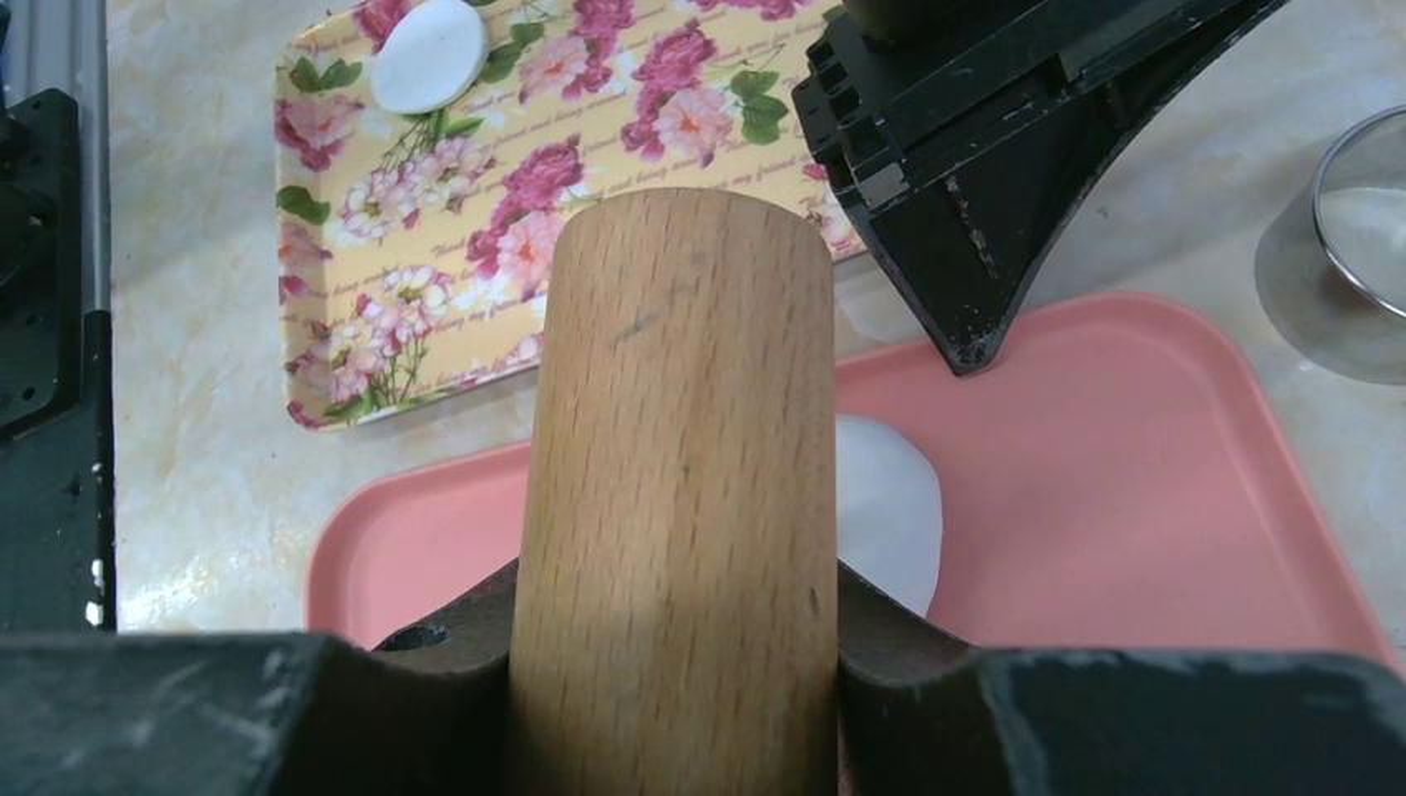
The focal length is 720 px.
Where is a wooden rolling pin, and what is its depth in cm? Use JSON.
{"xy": [670, 670], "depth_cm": 6.8}
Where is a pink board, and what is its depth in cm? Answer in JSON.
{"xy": [1139, 538], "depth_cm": 20.3}
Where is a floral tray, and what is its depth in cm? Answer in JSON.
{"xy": [627, 98], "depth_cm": 29.5}
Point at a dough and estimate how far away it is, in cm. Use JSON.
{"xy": [431, 58], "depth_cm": 32.5}
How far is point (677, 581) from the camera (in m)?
0.070
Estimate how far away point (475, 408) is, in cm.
27.2
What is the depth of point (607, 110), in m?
0.295
